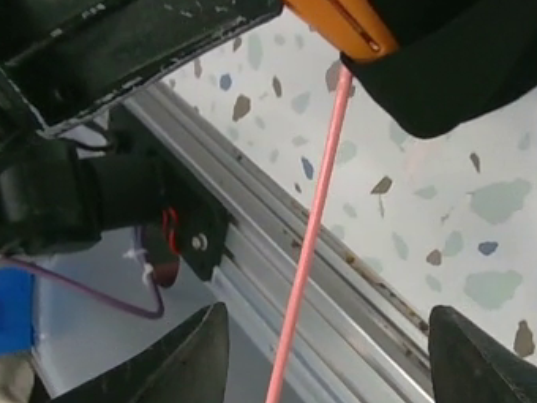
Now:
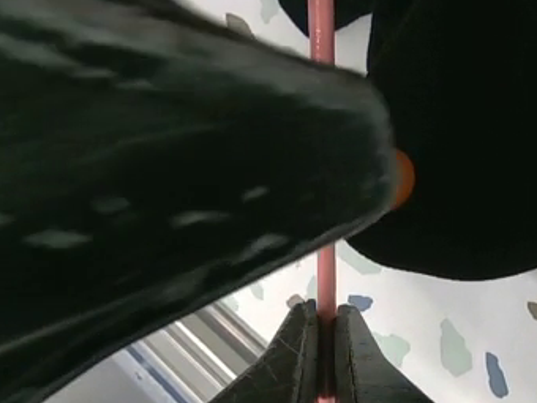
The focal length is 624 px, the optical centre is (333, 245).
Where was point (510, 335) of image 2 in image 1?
out of view
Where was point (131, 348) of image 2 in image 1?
[270, 324]
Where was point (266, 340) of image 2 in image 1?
[401, 294]
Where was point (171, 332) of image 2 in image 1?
[313, 303]
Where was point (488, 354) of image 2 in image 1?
out of view
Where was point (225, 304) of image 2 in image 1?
[371, 267]
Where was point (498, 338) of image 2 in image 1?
out of view
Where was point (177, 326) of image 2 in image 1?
[320, 296]
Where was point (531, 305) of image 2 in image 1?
out of view
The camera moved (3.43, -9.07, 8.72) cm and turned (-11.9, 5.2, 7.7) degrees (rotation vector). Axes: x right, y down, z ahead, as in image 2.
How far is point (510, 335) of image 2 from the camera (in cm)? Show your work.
In image 1: out of view, so can't triangulate
Estimated depth ≈ 17.9 cm
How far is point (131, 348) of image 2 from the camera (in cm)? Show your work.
In image 1: (270, 324)
Lens distortion: small
Without the rotation = (270, 324) rotated by (11.9, -5.2, -7.7) degrees = (215, 206)
Shift in y = 206 − 348 = -142 px
Pixels from centre = 206 − 245 = -39 px
Depth = (focal length × move down − pixels from centre × move ahead) / shift = (624 × (-9.07) − (-39) × 8.72) / (-142) = (-5659.68 − (-340.08)) / (-142) = -5319.6 / (-142) = 37.5 cm
